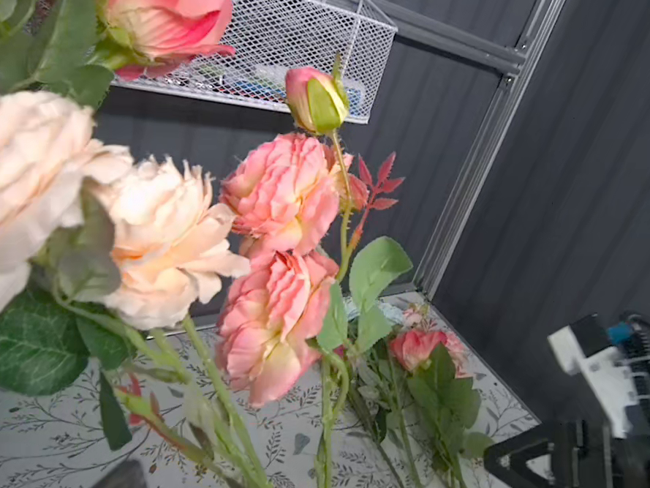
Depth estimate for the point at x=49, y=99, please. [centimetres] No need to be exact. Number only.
16
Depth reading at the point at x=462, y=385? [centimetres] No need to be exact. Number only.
68
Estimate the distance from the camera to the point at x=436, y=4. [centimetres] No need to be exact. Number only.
67
